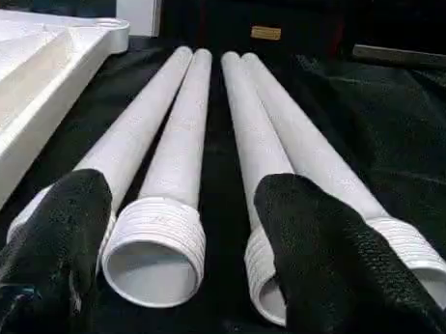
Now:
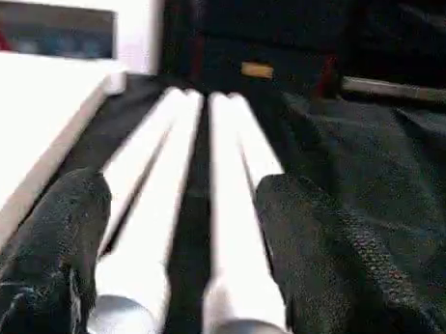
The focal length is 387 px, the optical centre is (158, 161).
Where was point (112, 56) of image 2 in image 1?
[113, 18]
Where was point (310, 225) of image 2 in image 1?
on the gripper
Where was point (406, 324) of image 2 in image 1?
on the gripper
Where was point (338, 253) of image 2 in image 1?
on the gripper
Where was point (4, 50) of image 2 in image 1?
out of view
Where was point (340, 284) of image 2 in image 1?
on the gripper
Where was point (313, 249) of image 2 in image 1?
on the gripper
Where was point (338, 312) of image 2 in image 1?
on the gripper
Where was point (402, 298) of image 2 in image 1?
on the gripper
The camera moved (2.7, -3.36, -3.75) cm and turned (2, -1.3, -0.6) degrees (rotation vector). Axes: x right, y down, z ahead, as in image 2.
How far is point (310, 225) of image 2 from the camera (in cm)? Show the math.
In image 1: it moves with the camera, so can't triangulate
Estimated depth ~ 8.1 cm
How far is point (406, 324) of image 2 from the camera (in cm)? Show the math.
In image 1: it moves with the camera, so can't triangulate
Estimated depth ~ 6.0 cm
